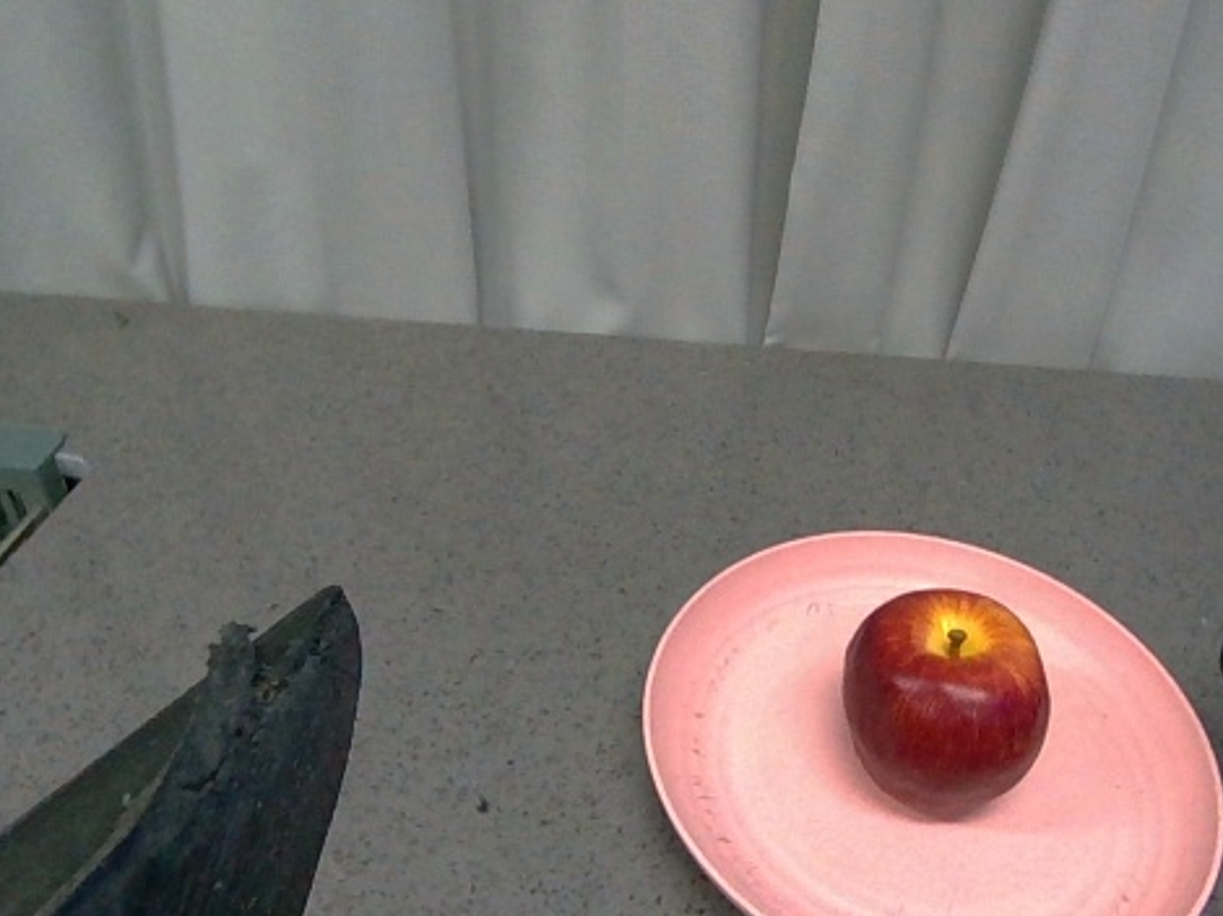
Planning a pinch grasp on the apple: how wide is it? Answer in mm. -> 75mm
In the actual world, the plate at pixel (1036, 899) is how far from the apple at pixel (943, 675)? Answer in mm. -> 90mm
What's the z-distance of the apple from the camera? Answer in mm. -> 372mm
